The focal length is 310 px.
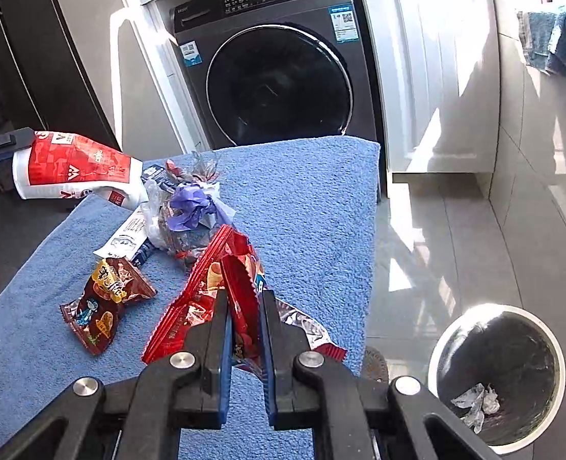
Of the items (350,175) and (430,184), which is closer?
(350,175)

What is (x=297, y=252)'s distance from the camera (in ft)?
1.11

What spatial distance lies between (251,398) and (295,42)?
0.87 metres

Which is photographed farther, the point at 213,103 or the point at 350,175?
the point at 213,103

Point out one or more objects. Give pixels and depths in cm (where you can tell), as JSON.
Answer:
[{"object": "bin", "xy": [499, 375]}, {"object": "red snack wrapper", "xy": [208, 298]}, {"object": "crumpled red-and-white carton", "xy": [70, 170], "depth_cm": 21.4}]

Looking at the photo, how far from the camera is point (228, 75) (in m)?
0.90

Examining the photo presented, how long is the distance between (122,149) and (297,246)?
1.13 meters

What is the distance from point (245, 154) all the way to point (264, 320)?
19.27 inches

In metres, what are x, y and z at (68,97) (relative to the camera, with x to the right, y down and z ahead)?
(-0.965, -0.609, 1.090)

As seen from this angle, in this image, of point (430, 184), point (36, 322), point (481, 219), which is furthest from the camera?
point (430, 184)

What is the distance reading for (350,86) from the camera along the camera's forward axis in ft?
2.77

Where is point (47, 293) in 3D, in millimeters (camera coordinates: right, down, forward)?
(-357, 102, 375)

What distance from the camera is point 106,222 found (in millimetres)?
494

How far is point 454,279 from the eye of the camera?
0.80 m

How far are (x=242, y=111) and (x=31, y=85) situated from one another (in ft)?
3.91

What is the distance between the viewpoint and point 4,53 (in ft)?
3.18

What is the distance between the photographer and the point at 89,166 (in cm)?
22.3

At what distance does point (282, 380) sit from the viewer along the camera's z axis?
0.07m
